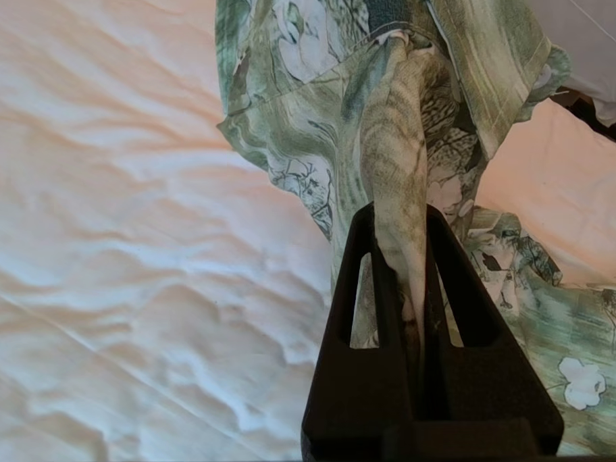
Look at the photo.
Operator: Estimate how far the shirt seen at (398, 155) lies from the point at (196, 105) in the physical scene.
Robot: Approximately 41.6 centimeters.
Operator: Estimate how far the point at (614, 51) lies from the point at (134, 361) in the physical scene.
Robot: Approximately 109.5 centimeters.
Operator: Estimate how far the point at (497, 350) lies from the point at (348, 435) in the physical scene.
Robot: Approximately 3.1 centimeters.
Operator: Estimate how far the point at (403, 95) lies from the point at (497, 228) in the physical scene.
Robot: Approximately 34.9 centimeters.
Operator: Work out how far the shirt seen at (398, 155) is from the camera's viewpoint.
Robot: Approximately 9.4 centimeters.
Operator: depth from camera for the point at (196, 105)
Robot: Approximately 47.2 centimeters.
